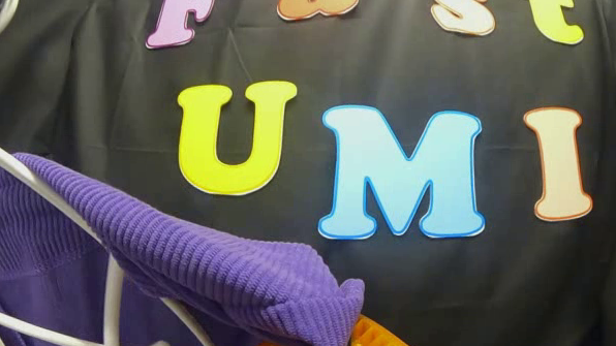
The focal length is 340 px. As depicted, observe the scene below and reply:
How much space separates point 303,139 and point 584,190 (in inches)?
27.39

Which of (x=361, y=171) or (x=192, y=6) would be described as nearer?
(x=361, y=171)

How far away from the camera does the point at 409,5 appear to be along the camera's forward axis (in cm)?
75.2

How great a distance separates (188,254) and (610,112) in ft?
3.165

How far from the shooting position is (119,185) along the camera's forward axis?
0.802m

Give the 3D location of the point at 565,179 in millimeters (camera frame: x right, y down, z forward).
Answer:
(590, 23, 592)

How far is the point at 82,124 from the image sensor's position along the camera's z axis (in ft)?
2.708

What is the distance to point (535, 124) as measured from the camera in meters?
0.625

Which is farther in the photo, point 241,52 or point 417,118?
point 241,52

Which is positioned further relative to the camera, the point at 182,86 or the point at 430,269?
the point at 182,86

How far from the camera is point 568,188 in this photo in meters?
0.588

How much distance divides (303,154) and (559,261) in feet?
2.230

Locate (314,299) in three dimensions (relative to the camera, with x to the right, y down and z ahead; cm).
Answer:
(0.2, 4.9, 10.6)

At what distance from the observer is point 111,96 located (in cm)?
86.4

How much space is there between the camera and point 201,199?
770 mm

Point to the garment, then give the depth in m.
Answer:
(205, 266), 0.100 m

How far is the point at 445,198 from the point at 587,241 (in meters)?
0.415

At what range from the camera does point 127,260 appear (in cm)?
10.9
